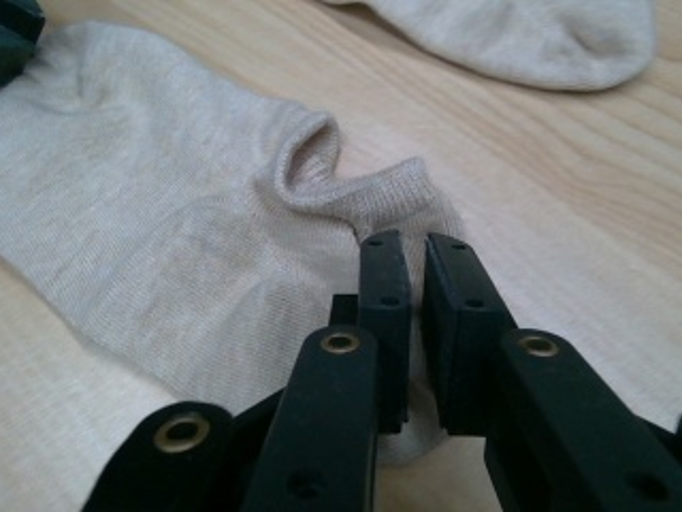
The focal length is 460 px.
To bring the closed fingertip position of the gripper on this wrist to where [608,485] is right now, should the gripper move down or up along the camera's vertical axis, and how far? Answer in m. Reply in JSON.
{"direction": "down", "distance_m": 0.016}

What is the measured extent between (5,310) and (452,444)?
0.112 m

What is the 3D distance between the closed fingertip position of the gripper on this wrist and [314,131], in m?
0.045

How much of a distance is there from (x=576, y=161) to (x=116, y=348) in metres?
0.127

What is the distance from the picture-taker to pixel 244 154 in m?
0.118

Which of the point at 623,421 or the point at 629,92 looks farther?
the point at 629,92

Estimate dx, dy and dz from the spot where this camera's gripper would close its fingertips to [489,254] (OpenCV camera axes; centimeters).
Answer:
(2.1, -0.7, 0.6)

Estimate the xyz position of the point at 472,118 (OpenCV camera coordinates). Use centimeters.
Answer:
(4.0, -4.2, 13.7)

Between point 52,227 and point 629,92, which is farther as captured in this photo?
point 629,92

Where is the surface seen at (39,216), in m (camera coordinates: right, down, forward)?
(-0.071, -0.009, 0.114)

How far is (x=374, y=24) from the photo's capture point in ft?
0.519

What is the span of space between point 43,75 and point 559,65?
15.7 centimetres

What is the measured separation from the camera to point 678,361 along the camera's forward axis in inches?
4.01

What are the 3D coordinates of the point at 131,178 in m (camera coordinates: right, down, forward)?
(-0.052, -0.019, 0.119)

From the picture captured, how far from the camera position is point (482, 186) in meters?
0.127

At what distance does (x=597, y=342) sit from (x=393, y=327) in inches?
2.44

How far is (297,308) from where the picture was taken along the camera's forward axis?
97 millimetres

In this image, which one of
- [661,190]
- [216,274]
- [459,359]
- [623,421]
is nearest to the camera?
[623,421]

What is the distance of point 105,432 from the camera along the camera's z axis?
4.16 inches

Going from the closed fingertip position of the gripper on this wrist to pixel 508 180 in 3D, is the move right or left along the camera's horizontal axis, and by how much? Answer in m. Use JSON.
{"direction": "right", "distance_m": 0.030}

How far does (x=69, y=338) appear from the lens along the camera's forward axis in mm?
111

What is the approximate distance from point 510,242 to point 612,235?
2.7 centimetres

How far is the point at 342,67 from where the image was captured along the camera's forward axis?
150 mm

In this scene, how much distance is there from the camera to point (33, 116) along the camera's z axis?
0.133 meters

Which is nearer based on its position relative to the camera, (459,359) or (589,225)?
(459,359)

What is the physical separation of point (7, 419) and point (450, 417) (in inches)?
3.89

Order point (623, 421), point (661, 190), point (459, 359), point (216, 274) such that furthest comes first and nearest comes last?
1. point (661, 190)
2. point (216, 274)
3. point (459, 359)
4. point (623, 421)
